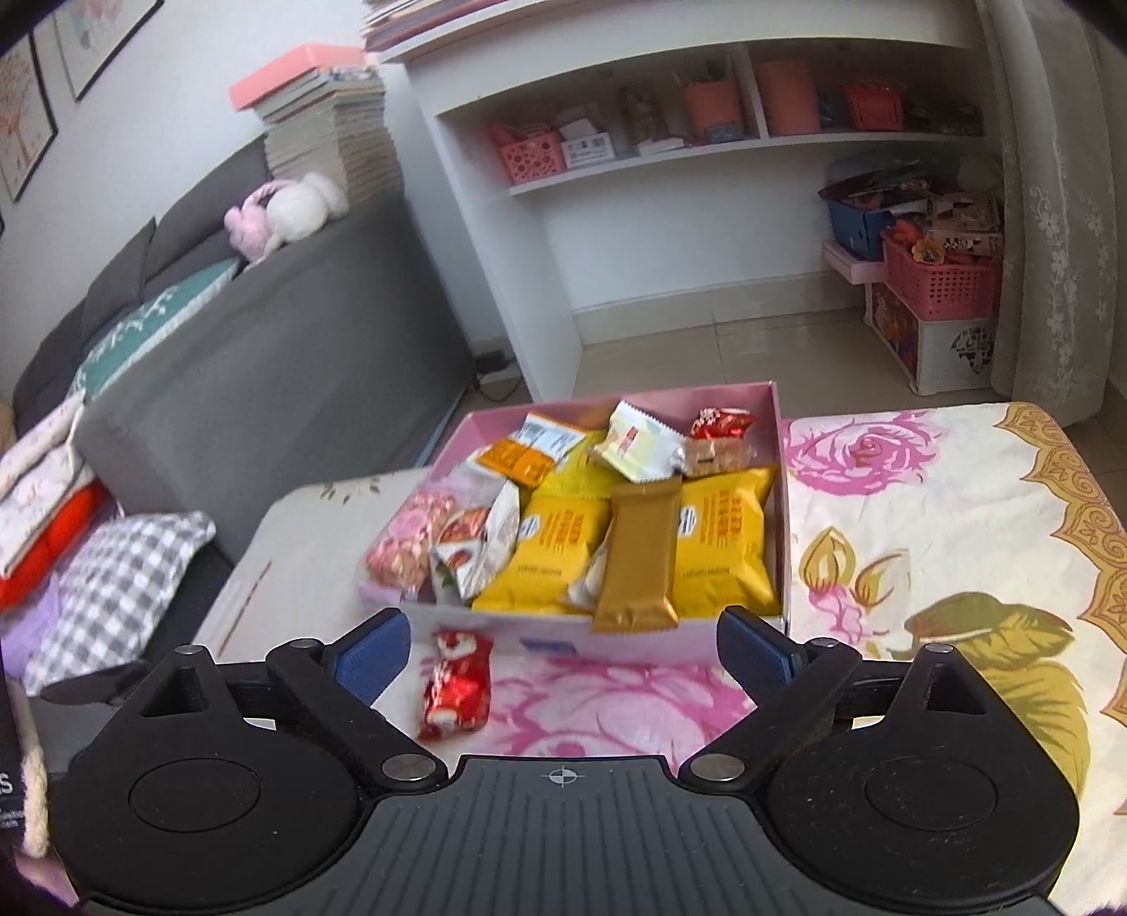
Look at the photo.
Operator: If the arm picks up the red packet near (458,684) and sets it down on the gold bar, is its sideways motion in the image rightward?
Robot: yes
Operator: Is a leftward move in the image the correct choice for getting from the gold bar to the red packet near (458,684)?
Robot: yes
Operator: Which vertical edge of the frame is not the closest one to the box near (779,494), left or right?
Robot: left
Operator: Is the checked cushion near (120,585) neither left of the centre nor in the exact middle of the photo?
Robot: no
